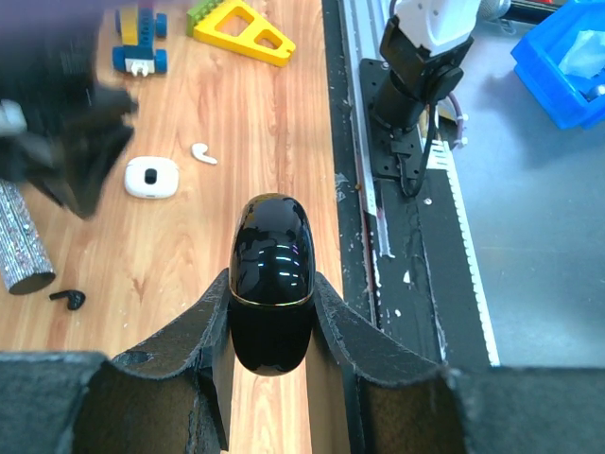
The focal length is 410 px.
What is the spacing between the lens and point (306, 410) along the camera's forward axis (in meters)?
0.37

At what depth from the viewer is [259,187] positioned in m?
0.46

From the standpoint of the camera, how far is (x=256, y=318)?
0.317 feet

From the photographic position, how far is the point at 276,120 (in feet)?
1.67

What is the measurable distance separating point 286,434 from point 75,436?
0.36 meters

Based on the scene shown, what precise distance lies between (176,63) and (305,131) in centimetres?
18.6

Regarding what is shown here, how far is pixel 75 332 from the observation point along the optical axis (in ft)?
1.13

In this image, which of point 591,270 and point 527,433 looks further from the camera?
point 591,270

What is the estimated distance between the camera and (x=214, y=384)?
0.08 metres

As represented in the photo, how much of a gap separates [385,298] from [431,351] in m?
0.07

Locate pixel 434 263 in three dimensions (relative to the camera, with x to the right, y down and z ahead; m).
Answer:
(0.148, 0.041, 0.470)

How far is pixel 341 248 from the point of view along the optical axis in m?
0.47

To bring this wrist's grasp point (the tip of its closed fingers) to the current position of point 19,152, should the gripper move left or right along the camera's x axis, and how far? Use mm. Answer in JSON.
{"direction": "left", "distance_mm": 114}

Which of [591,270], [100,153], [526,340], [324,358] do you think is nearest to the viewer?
[324,358]

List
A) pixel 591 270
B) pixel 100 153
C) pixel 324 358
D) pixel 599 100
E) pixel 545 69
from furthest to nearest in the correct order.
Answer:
pixel 545 69 → pixel 599 100 → pixel 591 270 → pixel 100 153 → pixel 324 358

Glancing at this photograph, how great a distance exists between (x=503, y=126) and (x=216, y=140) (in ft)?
1.37

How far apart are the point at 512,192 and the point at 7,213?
0.58 m

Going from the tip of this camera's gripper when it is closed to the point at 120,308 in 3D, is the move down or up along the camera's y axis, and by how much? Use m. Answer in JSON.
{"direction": "down", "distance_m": 0.056}

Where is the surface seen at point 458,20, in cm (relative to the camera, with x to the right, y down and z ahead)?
(14.3, -19.2, 38.8)

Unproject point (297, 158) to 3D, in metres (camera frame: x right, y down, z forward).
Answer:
(-0.007, -0.082, 0.491)

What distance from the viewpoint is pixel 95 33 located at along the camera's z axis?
19.5 cm

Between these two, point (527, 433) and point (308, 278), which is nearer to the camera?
point (527, 433)

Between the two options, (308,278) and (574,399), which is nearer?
(574,399)

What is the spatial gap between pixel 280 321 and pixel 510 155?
58.5cm

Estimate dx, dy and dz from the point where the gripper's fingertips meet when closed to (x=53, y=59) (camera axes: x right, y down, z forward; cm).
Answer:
(-10.4, -9.6, 3.1)

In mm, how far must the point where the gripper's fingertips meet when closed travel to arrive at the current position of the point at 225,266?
269

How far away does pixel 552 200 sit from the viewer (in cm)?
56.8
